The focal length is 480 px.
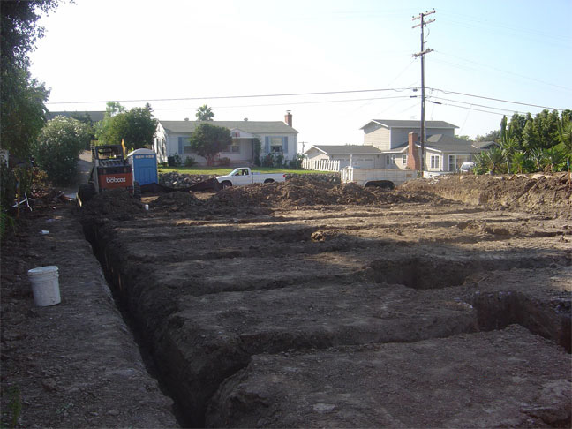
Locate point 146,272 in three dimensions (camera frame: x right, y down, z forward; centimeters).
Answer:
(-260, 108, 902)

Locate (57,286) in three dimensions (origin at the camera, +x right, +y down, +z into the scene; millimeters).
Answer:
(-3393, 1070, 7203)

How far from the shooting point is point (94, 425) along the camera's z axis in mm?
3949

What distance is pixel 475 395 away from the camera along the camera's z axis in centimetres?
414

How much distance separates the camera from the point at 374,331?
5711 millimetres

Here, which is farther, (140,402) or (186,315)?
(186,315)

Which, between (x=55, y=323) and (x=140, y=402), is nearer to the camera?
(x=140, y=402)

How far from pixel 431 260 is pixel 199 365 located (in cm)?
549

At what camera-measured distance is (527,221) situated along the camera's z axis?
14.7m

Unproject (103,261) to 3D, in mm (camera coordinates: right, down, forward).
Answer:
(-5247, 1359, 13945)

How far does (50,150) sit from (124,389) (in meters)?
31.0

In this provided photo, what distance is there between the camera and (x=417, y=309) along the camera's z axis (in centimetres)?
646

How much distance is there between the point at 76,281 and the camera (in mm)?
8602

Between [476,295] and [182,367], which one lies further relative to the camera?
[476,295]

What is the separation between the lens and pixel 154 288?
26.1ft

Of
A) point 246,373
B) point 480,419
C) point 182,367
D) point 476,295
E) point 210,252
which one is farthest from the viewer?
point 210,252

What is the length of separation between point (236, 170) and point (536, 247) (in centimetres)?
2079

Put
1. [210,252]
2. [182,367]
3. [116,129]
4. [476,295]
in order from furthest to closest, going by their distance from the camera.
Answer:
1. [116,129]
2. [210,252]
3. [476,295]
4. [182,367]

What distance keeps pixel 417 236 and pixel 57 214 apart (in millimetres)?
13622

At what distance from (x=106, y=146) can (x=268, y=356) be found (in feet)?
59.9

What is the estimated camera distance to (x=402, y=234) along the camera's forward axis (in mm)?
12453

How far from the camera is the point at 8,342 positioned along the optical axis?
5.65 m

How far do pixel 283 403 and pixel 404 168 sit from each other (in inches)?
1668
